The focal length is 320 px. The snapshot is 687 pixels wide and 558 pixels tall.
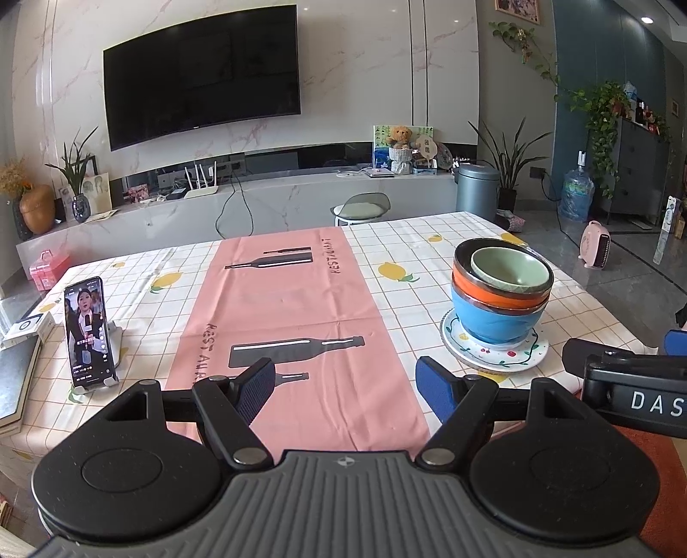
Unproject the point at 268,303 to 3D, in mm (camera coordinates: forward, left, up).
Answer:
(489, 118, -26)

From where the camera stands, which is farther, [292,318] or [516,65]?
[516,65]

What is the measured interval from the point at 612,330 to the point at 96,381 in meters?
0.76

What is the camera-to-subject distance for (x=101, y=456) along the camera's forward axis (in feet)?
0.16

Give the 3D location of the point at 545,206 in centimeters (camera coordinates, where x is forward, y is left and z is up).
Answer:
(217.2, -162.4, 65.0)

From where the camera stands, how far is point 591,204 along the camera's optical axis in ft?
6.85

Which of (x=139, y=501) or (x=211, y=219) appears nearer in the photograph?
(x=139, y=501)

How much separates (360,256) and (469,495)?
22.96 inches

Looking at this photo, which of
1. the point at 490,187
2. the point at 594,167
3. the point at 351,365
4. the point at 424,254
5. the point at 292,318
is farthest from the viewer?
the point at 594,167

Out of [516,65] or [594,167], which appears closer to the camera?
[516,65]

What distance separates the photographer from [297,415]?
0.31 m

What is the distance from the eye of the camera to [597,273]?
1.33 meters

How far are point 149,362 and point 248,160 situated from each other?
5.487ft

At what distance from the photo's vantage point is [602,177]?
75.96 inches

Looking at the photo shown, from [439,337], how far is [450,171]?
1.75 m

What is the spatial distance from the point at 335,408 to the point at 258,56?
70.85 inches

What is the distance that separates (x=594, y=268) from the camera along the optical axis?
1.38m

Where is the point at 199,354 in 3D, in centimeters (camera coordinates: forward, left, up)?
(38.9, 19.2, -8.9)

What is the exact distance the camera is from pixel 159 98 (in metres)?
1.37

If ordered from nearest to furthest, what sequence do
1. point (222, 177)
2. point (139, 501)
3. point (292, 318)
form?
point (139, 501) < point (292, 318) < point (222, 177)

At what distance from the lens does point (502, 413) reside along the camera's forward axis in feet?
0.29

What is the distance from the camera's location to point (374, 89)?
5.405ft

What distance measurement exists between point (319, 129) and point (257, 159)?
409 millimetres
